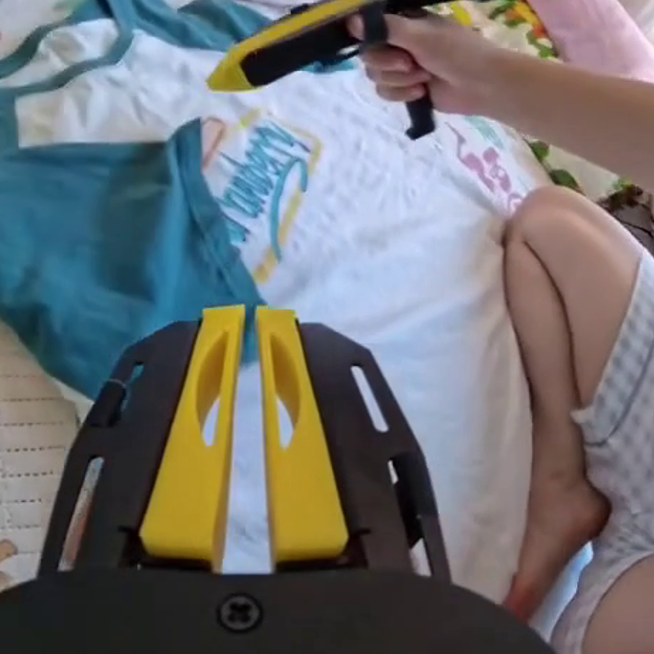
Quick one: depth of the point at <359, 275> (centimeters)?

Roughly 37.4 centimeters from the viewpoint.

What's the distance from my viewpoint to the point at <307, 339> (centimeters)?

The depth is 10.8 centimeters.

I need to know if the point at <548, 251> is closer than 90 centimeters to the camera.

yes

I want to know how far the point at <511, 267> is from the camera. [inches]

Approximately 21.0 inches.

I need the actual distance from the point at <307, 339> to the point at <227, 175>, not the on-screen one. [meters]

It comes to 0.276 meters.

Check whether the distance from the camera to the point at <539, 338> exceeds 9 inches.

yes

